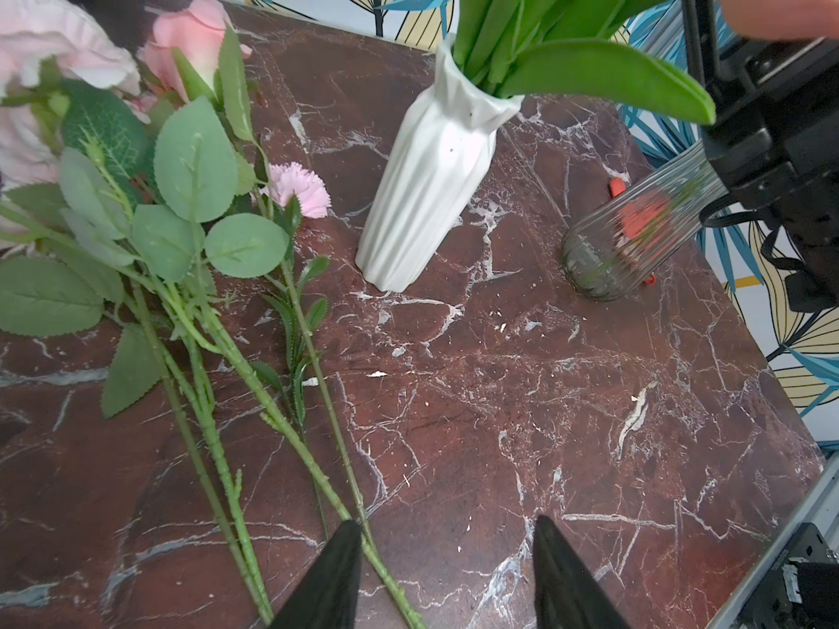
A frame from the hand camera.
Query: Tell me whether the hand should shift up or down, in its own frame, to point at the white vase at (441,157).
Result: Up
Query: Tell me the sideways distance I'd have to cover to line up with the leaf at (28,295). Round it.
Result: Left: 24 centimeters
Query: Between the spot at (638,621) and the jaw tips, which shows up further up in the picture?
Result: The jaw tips
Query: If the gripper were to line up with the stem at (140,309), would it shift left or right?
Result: Left
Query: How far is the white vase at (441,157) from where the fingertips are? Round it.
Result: 18 centimeters
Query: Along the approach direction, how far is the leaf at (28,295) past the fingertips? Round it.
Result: 14 centimeters
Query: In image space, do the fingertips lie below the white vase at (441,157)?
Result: Yes
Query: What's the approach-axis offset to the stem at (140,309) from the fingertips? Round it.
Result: 13 centimeters
